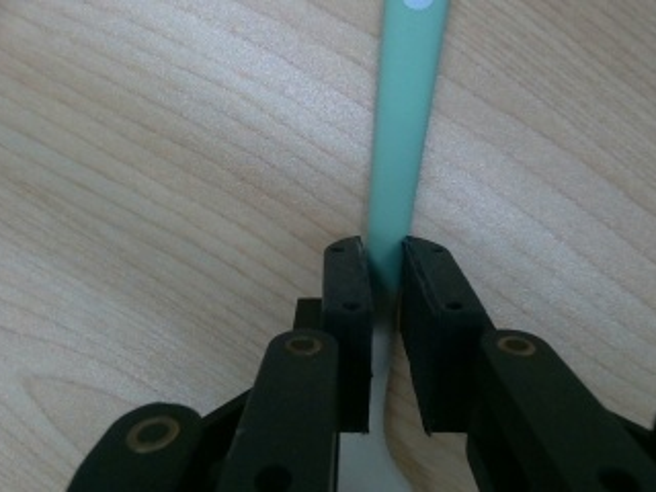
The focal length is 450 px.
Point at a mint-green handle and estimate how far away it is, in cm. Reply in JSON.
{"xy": [413, 39], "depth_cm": 10.0}
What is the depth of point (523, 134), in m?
0.109
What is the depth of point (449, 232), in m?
0.111
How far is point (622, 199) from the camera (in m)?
0.109
